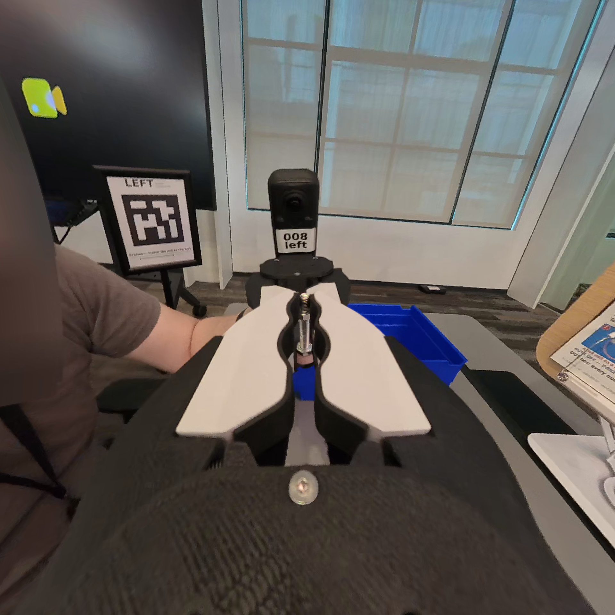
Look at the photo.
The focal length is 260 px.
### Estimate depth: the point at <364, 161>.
2.65 metres

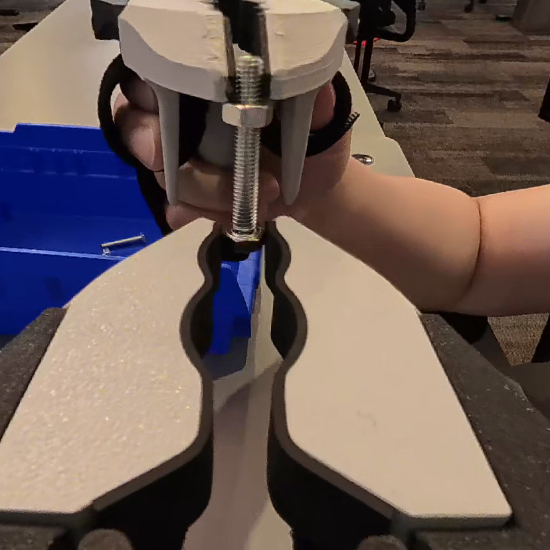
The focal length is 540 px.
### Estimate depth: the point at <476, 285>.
0.40 metres

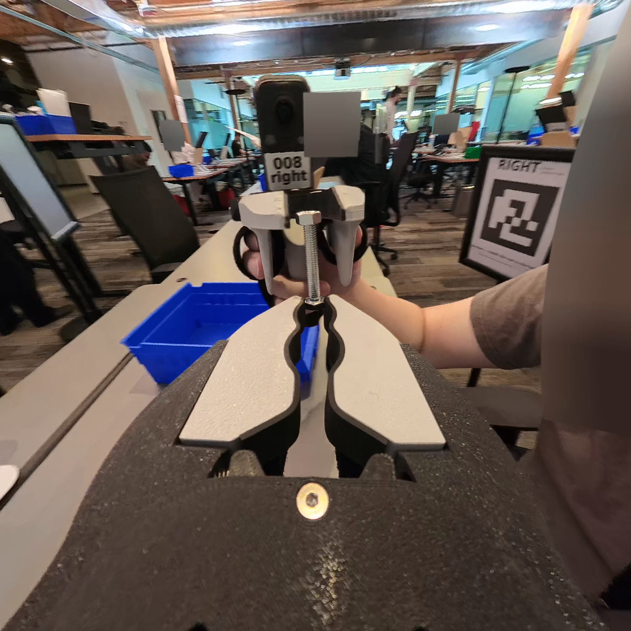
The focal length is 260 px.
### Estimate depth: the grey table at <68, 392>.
0.47 metres

